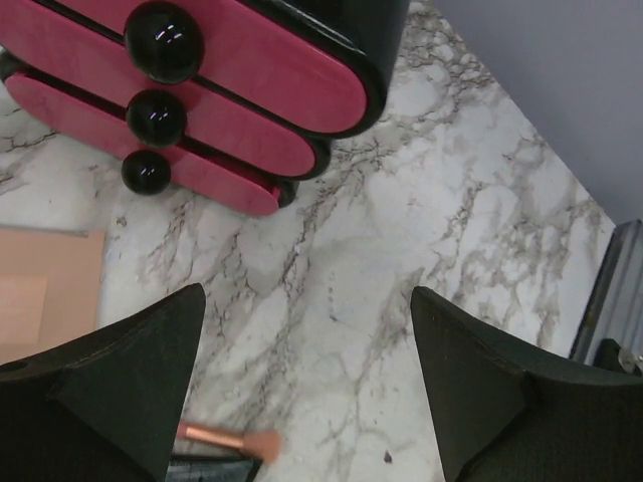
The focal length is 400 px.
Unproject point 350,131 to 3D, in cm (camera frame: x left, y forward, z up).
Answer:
(-1.3, 19.9, 5.8)

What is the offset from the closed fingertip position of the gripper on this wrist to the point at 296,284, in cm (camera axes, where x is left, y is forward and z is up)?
(1.6, 17.4, -1.3)

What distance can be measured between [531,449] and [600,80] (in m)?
0.557

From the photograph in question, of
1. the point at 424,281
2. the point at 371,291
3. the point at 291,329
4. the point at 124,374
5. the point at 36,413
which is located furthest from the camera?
the point at 424,281

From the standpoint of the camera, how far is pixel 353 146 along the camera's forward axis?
38.4 centimetres

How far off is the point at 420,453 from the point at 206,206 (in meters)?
0.273

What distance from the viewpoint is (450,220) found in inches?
16.38

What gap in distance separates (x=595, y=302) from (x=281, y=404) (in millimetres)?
429

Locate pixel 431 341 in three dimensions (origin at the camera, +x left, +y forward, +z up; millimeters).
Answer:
(-33, 121, -30)

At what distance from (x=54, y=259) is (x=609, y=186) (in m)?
0.659

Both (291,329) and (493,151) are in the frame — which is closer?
(291,329)

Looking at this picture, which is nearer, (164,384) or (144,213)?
(164,384)

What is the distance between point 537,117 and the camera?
0.533 metres

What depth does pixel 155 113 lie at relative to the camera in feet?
0.651

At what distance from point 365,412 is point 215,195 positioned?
21.0cm

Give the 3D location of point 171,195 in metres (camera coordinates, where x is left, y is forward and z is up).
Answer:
(0.116, 0.297, 0.038)

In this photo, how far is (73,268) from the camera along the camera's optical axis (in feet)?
0.810

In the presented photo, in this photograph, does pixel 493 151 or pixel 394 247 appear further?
pixel 493 151

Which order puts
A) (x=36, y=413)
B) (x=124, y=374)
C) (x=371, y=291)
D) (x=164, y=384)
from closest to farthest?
(x=36, y=413) < (x=124, y=374) < (x=164, y=384) < (x=371, y=291)

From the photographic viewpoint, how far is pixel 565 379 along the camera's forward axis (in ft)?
0.206

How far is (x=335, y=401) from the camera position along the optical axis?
12.33 inches

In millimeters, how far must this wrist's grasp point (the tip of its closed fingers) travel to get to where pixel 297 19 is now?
107

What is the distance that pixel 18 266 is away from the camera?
0.770 feet

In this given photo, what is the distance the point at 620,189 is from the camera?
55.1 cm

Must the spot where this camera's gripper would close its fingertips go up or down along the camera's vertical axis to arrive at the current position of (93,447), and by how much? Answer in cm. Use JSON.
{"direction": "down", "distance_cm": 2.2}

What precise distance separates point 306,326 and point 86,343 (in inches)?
9.24

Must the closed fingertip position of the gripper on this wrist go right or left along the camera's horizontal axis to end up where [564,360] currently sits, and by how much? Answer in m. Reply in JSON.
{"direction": "right", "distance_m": 0.055}
